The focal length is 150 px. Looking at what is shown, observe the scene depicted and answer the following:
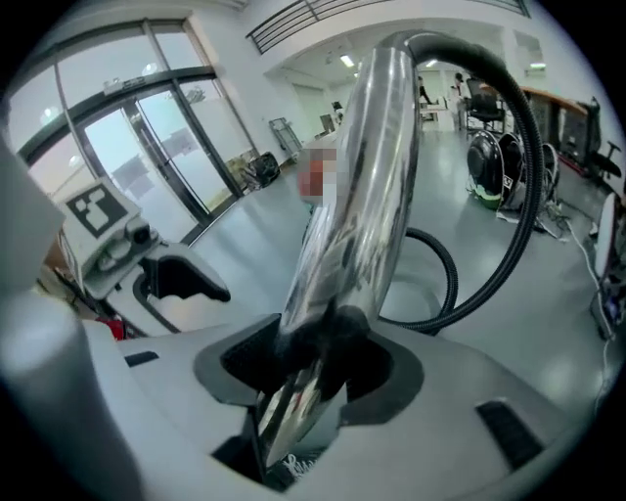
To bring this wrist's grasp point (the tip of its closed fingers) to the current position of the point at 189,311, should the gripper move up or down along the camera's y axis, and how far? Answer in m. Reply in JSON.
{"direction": "down", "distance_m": 0.441}

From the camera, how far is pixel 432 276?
0.49 metres

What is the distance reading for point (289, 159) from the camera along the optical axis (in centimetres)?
333.5

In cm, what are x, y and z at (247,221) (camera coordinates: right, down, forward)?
(-68.3, -26.2, 159.5)

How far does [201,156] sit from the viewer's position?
1916 millimetres

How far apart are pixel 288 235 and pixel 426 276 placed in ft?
2.88

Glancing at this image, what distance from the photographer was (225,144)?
7.425 ft

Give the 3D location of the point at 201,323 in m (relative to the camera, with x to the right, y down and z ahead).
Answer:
(-0.663, 0.490, 0.742)

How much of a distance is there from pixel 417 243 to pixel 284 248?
777 mm

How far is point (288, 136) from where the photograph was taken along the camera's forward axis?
3.07 metres

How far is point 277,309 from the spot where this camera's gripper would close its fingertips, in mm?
615

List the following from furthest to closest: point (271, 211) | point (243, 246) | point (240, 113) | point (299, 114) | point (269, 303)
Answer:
point (299, 114) → point (240, 113) → point (271, 211) → point (243, 246) → point (269, 303)

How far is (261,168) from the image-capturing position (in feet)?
8.00

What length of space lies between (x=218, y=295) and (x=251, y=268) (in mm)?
840

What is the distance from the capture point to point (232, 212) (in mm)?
2145

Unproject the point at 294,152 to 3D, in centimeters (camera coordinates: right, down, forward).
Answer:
(-33.2, -226.5, 327.3)

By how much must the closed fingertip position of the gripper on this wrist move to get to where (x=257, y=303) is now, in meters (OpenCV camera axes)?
(-0.256, 0.252, 0.609)

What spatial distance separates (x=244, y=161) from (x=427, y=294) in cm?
342.2

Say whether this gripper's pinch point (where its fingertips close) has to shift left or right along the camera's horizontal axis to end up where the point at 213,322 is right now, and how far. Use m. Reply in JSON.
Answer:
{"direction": "left", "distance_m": 0.547}

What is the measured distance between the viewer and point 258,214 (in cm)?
161.9

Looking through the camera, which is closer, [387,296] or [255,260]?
[387,296]

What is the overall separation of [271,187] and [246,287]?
6.370 ft

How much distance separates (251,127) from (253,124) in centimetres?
8.0

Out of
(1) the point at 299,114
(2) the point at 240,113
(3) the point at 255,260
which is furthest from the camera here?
(1) the point at 299,114

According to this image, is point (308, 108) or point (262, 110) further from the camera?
point (308, 108)

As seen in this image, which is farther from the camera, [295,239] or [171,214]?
[171,214]

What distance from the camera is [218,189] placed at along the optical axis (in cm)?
229.0
